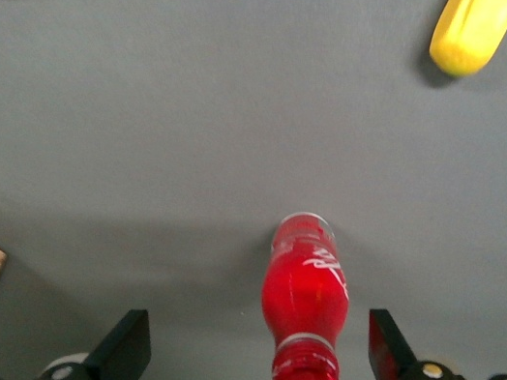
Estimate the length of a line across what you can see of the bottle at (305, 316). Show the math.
Physical size ≈ 4.3 cm
Edge pixels: (263, 316), (346, 316)
Size in pixels = 346 − 263 = 83 px
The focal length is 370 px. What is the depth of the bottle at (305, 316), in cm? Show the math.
Distance = focal length × physical size ÷ size in pixels = 370 × 4.3 ÷ 83 = 19.2 cm
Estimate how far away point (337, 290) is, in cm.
19.4
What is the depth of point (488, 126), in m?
0.308
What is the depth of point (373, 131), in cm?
31.0
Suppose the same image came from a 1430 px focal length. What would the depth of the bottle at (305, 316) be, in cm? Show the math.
Distance = focal length × physical size ÷ size in pixels = 1430 × 4.3 ÷ 83 = 74.1 cm
